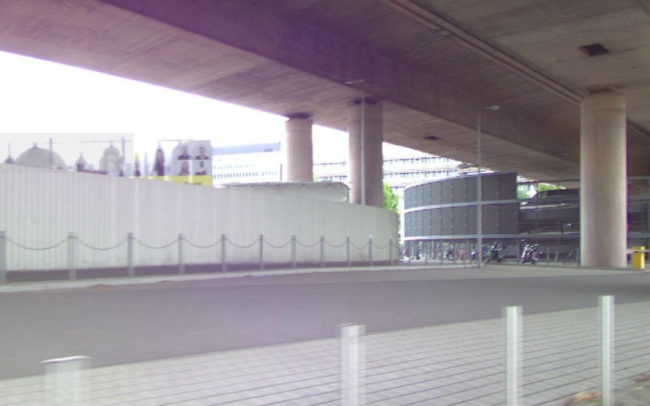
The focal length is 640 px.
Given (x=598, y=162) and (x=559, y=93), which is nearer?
(x=598, y=162)

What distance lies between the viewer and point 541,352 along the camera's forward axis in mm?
8227

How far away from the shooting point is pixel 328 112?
41118 mm

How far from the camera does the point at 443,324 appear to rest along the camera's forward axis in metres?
9.74

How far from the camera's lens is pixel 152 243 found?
1840cm

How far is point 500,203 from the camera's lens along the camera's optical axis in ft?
174

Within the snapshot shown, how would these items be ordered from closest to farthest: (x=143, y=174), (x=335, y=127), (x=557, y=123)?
(x=143, y=174) → (x=335, y=127) → (x=557, y=123)

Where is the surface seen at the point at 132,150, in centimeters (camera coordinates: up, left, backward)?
(184, 690, -2227)

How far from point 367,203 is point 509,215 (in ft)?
82.8

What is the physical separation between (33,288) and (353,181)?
27106mm

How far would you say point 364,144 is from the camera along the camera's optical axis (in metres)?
31.2

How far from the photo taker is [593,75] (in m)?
34.9

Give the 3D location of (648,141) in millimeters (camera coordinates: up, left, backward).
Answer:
(5656, -31007, -70295)

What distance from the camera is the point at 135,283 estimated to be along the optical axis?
12.5 m

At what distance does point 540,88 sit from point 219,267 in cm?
3592

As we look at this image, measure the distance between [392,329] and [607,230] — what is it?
96.3 feet

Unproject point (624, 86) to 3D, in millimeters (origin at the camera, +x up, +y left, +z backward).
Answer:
(5783, -15218, -37209)

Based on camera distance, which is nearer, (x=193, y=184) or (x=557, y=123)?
(x=193, y=184)

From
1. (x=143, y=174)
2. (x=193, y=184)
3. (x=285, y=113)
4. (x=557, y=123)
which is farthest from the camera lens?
(x=557, y=123)

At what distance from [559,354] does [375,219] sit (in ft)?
75.5

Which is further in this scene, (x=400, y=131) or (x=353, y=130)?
(x=400, y=131)

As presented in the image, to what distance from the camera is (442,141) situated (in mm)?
51919

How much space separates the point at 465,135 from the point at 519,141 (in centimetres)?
565
